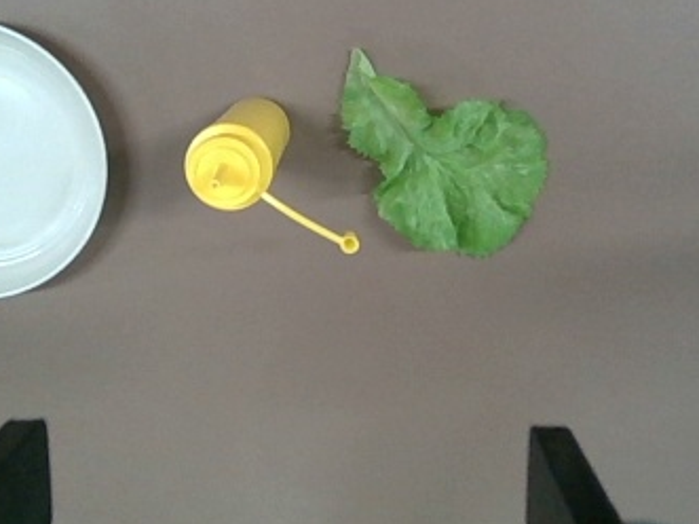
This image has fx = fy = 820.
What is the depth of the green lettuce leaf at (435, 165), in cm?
57.9
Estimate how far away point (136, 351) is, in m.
0.608
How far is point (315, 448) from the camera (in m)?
0.624
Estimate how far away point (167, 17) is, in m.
0.561
